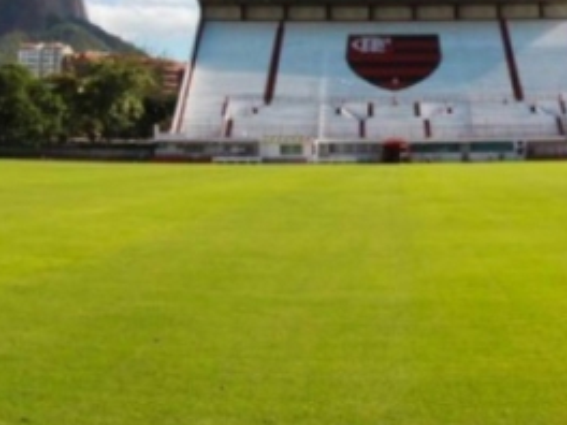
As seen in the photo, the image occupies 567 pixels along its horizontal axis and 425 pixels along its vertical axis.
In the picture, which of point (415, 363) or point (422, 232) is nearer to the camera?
point (415, 363)

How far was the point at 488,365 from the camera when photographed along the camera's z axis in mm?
5736

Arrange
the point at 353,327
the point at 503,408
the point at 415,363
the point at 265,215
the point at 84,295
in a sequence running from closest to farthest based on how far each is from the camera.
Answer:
the point at 503,408 → the point at 415,363 → the point at 353,327 → the point at 84,295 → the point at 265,215

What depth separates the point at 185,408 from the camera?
509 centimetres

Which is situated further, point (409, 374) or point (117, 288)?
point (117, 288)

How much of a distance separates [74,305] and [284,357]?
100 inches

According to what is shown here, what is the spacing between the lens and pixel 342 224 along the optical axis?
14611 mm

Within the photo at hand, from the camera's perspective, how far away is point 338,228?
45.7ft

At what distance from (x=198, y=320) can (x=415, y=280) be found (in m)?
2.69

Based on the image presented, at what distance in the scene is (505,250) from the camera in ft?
36.1

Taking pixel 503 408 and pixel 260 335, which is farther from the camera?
pixel 260 335

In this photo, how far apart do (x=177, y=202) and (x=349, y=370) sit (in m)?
13.2

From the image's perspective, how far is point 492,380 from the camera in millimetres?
5405

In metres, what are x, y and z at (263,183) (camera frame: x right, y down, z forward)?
(-0.60, -0.91, 27.58)

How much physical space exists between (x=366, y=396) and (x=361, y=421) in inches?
17.3

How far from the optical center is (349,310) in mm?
7626

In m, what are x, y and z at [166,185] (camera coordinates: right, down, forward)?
(-3.29, -0.78, 25.71)

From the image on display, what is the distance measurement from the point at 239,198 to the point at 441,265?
10601mm

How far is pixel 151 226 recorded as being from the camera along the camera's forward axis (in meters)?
13.9

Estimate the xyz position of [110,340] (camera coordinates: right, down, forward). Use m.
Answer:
(-1.24, 0.93, 6.67)

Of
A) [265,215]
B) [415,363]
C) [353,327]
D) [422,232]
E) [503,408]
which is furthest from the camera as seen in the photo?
[265,215]

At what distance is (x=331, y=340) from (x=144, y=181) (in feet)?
73.0

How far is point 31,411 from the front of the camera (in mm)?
5095
